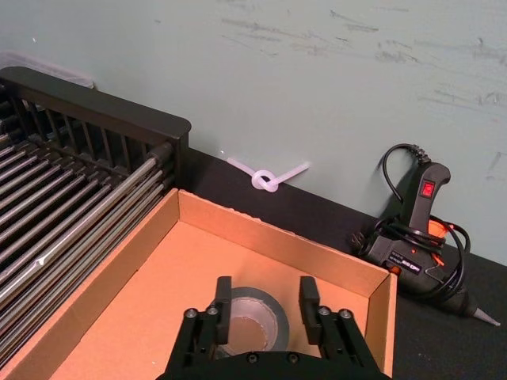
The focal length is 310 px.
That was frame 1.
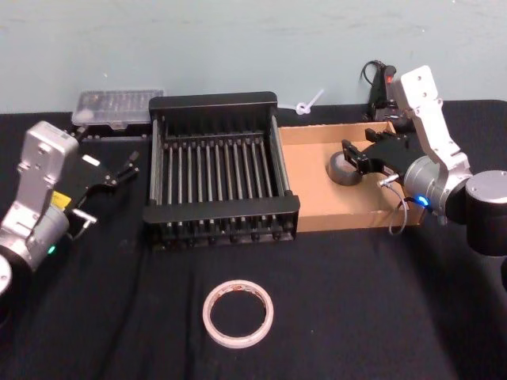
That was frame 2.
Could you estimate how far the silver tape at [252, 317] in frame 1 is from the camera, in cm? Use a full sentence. From where the picture was taken, the silver tape at [252, 317] in frame 1 is about 23.8 cm away.
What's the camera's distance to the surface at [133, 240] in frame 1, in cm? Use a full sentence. The surface at [133, 240] in frame 1 appears at a camera distance of 24.1 cm.
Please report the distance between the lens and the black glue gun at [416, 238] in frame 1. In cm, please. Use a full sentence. In camera coordinates, the black glue gun at [416, 238] in frame 1 has a depth of 25.7 cm.
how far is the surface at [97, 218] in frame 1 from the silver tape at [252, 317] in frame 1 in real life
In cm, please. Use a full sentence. A string stretched from the silver tape at [252, 317] in frame 1 to the surface at [97, 218] in frame 1 would measure 13.3 cm.
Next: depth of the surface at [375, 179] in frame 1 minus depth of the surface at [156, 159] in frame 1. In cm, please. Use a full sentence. The surface at [375, 179] in frame 1 is more remote from the camera than the surface at [156, 159] in frame 1 by 6.3 cm.
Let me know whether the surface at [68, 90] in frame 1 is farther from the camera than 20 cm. yep
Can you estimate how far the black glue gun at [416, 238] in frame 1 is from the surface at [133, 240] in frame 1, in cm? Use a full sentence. Measured in 3D, the distance from the surface at [133, 240] in frame 1 to the black glue gun at [416, 238] in frame 1 is 22.8 cm.
